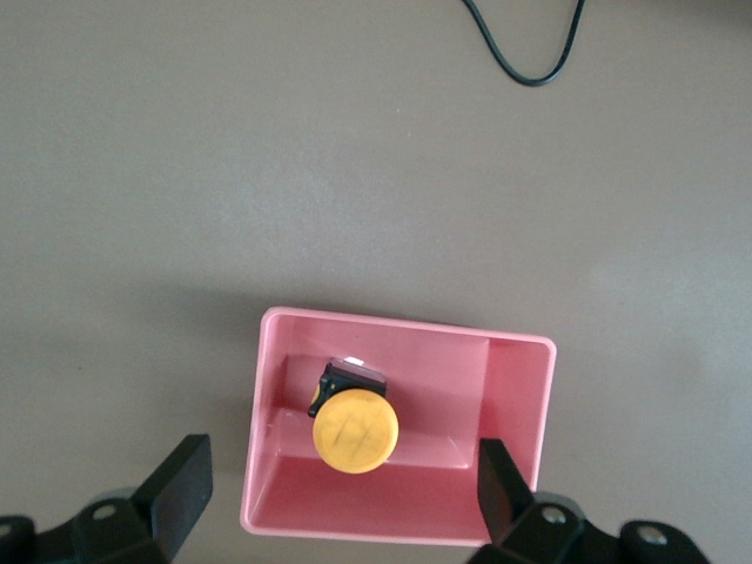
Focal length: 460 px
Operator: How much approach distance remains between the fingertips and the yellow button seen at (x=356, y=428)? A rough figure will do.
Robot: approx. 4 centimeters
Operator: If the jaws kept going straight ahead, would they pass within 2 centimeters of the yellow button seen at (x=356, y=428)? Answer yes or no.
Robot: yes
